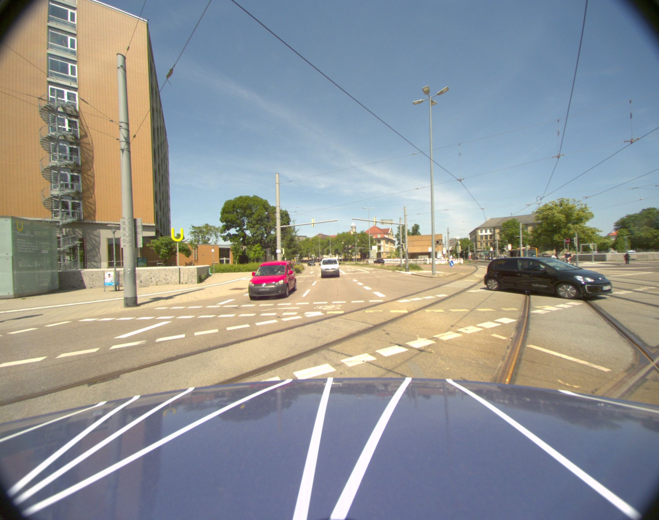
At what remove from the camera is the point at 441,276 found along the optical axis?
17.2m

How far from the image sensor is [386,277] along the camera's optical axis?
20.1 m

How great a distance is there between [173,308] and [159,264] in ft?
117

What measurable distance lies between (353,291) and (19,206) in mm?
42899

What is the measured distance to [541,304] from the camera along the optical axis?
7.35m

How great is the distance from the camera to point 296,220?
32.3 m

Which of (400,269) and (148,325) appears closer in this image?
(148,325)

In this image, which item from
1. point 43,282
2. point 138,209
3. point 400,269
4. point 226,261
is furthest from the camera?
point 226,261

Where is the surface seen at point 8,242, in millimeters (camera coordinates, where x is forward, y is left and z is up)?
(11663, 16254, 1012)

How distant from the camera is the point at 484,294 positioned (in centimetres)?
952

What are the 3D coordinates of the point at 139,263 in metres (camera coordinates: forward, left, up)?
(32.19, 26.59, -0.07)

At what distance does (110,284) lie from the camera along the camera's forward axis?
46.5 ft

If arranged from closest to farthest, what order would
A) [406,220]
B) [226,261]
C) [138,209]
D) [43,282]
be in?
[43,282] → [406,220] → [138,209] → [226,261]

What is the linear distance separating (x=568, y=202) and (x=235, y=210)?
10816 cm

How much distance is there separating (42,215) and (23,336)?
36625 mm

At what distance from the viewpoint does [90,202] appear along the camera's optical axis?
103 feet

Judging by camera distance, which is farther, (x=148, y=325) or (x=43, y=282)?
(x=43, y=282)

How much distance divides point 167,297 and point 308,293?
25.1 ft

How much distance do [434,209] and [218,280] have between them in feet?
66.3

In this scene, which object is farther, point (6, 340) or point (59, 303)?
point (59, 303)

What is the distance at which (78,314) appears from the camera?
8.96m

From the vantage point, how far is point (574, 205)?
75538 mm

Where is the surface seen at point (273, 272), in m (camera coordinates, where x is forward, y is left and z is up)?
(13.25, 3.25, -0.56)
